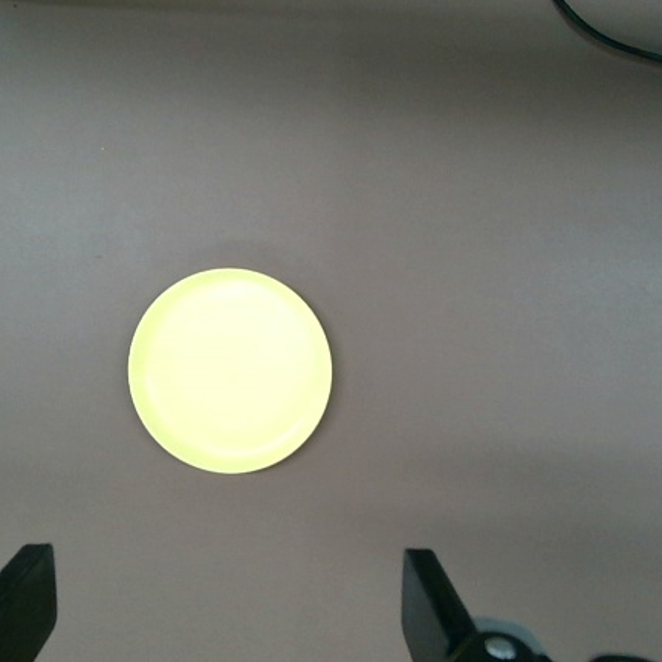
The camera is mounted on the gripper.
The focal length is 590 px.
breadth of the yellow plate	18.6 centimeters
